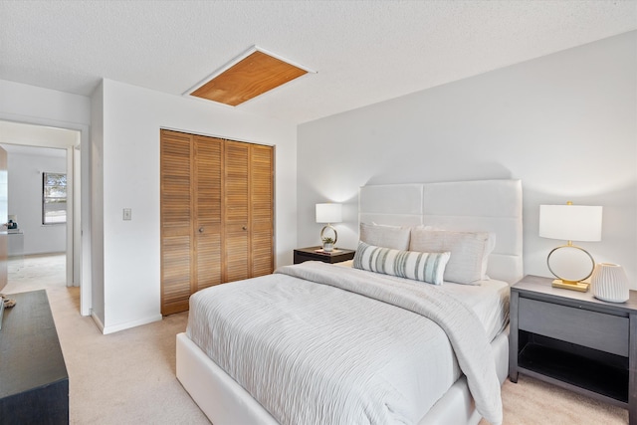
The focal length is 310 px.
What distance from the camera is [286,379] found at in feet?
4.15

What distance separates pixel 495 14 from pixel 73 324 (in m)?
4.44

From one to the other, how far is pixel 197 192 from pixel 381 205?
2105 mm

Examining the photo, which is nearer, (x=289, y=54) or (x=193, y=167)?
(x=289, y=54)

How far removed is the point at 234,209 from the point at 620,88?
3710mm

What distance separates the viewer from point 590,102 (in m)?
2.23

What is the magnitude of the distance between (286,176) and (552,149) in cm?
307

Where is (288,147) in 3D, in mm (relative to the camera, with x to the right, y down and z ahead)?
(-439, -935, 4453)

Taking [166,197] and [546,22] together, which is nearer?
[546,22]

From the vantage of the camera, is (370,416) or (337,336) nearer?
(370,416)

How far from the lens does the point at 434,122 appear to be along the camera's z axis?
10.0 feet

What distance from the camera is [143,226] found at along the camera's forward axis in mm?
3143

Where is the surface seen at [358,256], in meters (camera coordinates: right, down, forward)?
(0.37, 0.40, 2.82)

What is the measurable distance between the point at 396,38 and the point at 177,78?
1975mm

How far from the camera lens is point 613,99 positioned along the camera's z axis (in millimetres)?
2145

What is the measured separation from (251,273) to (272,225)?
0.72 m

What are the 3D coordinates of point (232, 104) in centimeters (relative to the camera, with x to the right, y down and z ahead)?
(-100, -125, 356)

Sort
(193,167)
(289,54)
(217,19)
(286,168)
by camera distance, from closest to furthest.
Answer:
(217,19)
(289,54)
(193,167)
(286,168)

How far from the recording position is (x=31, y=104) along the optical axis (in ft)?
9.69

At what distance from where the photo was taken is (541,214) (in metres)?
2.18

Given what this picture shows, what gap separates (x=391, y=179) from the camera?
3.40 m

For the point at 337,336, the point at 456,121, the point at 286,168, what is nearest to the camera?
the point at 337,336

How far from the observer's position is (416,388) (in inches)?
49.3
